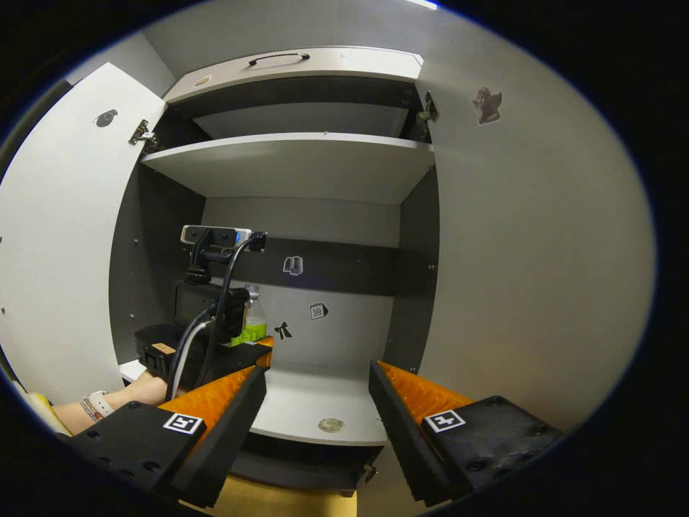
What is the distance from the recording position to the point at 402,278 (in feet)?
1.388

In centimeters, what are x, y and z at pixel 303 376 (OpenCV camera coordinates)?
(-7.9, 28.3, 41.9)

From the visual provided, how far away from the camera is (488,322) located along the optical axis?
12.9 cm

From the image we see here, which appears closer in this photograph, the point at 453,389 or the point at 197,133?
the point at 453,389

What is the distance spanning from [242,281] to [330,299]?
20.3 centimetres

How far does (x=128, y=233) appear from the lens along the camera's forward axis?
26.0 cm

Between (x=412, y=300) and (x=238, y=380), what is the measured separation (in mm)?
296

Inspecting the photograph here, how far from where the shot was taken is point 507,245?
0.390ft

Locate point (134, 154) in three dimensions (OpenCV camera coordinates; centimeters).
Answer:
(-34.6, -21.2, 22.4)

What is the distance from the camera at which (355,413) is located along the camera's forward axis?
297 mm

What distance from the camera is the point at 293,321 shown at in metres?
0.474

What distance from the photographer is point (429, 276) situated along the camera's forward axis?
287mm

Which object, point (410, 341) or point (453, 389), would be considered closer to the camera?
point (453, 389)

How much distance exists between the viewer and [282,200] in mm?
491

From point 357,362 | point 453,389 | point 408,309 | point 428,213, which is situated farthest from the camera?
point 357,362

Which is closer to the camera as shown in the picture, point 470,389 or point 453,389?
point 470,389

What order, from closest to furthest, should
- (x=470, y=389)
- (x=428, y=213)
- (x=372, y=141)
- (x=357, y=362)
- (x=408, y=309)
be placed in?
1. (x=470, y=389)
2. (x=372, y=141)
3. (x=428, y=213)
4. (x=408, y=309)
5. (x=357, y=362)

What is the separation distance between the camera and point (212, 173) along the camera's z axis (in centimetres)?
35.3

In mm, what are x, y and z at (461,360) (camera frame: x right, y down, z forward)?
(96, 88, 148)

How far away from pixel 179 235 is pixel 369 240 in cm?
42.3

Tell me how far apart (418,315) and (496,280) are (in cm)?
19.7

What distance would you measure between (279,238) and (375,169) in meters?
0.266

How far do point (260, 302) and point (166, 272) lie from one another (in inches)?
8.92
